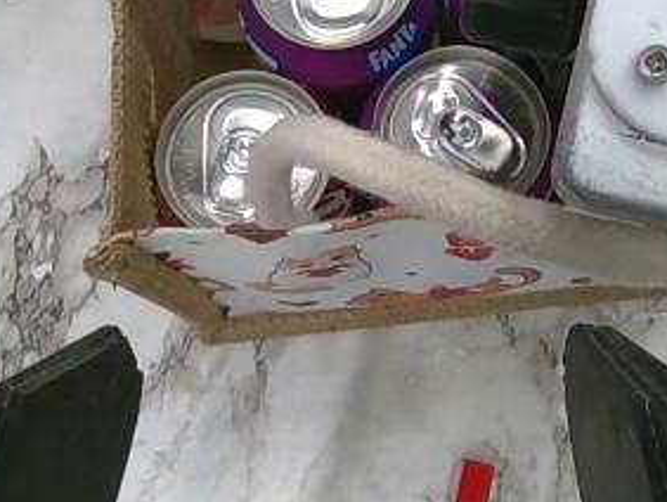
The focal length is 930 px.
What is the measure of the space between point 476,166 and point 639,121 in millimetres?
152

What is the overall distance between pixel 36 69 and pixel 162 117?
0.168 meters

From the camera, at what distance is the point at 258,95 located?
286mm

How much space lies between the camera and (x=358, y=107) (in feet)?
1.003

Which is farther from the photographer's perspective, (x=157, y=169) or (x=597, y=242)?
(x=157, y=169)

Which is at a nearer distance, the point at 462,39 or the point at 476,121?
the point at 476,121

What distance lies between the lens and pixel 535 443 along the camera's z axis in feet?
1.213

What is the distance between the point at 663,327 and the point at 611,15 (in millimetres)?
274

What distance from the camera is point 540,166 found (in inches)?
10.83

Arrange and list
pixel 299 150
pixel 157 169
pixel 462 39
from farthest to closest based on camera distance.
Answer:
pixel 462 39 → pixel 157 169 → pixel 299 150

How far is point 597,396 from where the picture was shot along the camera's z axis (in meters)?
0.123

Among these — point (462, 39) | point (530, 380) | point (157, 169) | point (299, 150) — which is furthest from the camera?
point (530, 380)

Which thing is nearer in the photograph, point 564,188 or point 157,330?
point 564,188

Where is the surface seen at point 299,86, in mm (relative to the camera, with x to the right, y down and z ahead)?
(-10, -50, 284)

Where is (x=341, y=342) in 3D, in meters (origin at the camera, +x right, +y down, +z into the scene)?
(0.004, 0.037, 0.383)

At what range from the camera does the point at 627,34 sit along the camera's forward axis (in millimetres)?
125

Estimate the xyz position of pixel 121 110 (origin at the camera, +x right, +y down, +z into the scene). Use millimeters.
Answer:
(-55, -37, 244)

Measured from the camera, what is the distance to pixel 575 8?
18.2 cm

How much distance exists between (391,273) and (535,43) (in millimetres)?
108

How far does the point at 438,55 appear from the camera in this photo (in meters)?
0.283

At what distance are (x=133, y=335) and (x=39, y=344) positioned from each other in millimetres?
40

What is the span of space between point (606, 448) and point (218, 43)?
31.4 centimetres

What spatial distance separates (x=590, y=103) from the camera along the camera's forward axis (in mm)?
129
